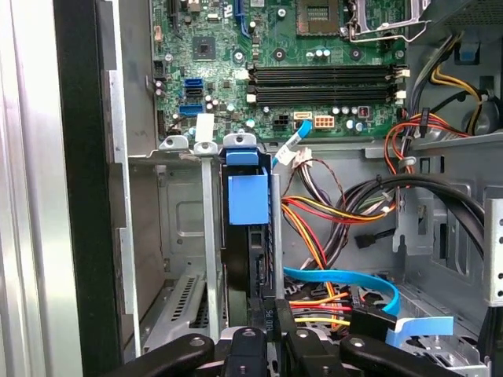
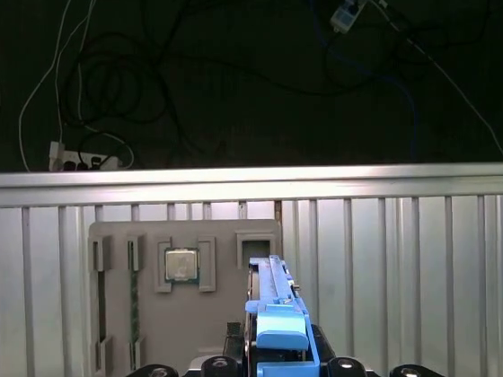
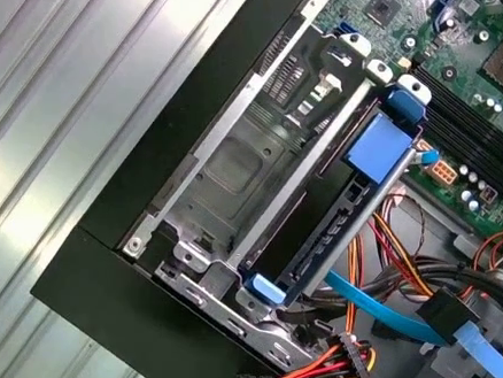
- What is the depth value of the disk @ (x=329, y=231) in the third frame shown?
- 0.214m
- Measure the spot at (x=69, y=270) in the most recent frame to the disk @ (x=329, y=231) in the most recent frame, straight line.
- 0.117m
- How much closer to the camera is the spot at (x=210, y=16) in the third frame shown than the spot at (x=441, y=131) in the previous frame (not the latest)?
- 0.906m
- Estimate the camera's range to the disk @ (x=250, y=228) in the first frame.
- 0.171m
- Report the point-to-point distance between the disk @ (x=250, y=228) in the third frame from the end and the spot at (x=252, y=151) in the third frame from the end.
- 0.042m
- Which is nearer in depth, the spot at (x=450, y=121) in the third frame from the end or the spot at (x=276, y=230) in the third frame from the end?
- the spot at (x=276, y=230) in the third frame from the end
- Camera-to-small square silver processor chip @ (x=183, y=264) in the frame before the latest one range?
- 0.375m
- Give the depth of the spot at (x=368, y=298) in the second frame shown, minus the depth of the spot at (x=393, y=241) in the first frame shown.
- 0.127m
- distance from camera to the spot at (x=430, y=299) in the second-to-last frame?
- 0.406m
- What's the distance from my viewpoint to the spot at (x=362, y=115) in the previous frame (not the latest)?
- 1.265m
